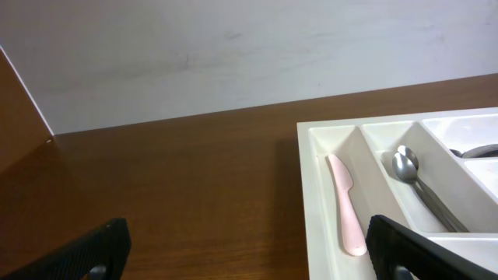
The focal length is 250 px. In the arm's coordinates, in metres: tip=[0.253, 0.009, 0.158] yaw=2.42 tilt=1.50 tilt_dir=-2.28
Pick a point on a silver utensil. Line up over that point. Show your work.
Silver utensil: at (486, 151)
Spot straight below the gripper: below the image
Error right in the image ≈ 0.299 m
Error up in the image ≈ 0.220 m
Image right, in the arm's axes = (cos(yaw), sin(yaw)) = (cos(2.42), sin(2.42)) = (-0.751, 0.661)
Image up, in the arm's axes = (-sin(yaw), cos(yaw)) = (-0.661, -0.751)
Move = error right · image right + error up · image up = 0.299 · (-0.751, 0.661) + 0.220 · (-0.661, -0.751) = (-0.370, 0.032) m
Goal = tip + move = (0.253, 0.009) + (-0.370, 0.032) = (-0.117, 0.041) m
Length of the move = √((-0.370)² + 0.032²) = 0.371 m
Lined up to begin with (within 0.02 m)? 0.371 ≥ 0.02, so no
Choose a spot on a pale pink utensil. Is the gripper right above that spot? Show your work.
Pale pink utensil: at (353, 238)
Spot straight below the gripper: below the image
Error right in the image ≈ 0.090 m
Error up in the image ≈ 0.118 m
Image right, in the arm's axes = (cos(yaw), sin(yaw)) = (cos(2.42), sin(2.42)) = (-0.751, 0.661)
Image up, in the arm's axes = (-sin(yaw), cos(yaw)) = (-0.661, -0.751)
Move = error right · image right + error up · image up = 0.090 · (-0.751, 0.661) + 0.118 · (-0.661, -0.751) = (-0.146, -0.029) m
Goal = tip + move = (0.253, 0.009) + (-0.146, -0.029) = (0.107, -0.020) m
Length of the move = √((-0.146)² + (-0.029)²) = 0.149 m
Lined up (within 0.02 m)? 0.149 ≥ 0.02, so no
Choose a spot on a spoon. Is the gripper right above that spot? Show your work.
Spoon: at (403, 150)
Spot straight below the gripper: below the image
Error right in the image ≈ 0.198 m
Error up in the image ≈ 0.235 m
Image right, in the arm's axes = (cos(yaw), sin(yaw)) = (cos(2.42), sin(2.42)) = (-0.751, 0.661)
Image up, in the arm's axes = (-sin(yaw), cos(yaw)) = (-0.661, -0.751)
Move = error right · image right + error up · image up = 0.198 · (-0.751, 0.661) + 0.235 · (-0.661, -0.751) = (-0.304, -0.046) m
Goal = tip + move = (0.253, 0.009) + (-0.304, -0.046) = (-0.051, -0.037) m
Length of the move = √((-0.304)² + (-0.046)²) = 0.307 m
Lined up (within 0.02 m)? 0.307 ≥ 0.02, so no
